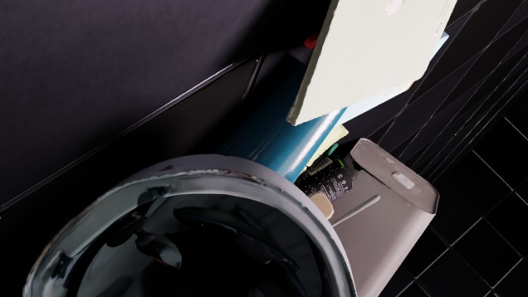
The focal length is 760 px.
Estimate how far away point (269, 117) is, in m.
0.630
